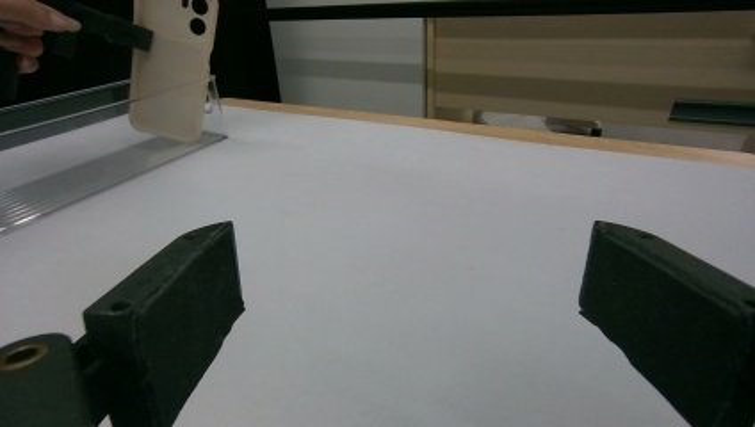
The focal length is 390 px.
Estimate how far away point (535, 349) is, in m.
0.185
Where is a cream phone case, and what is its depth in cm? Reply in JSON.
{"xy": [168, 68], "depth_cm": 42.6}
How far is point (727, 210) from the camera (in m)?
0.269
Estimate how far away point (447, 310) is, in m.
0.210
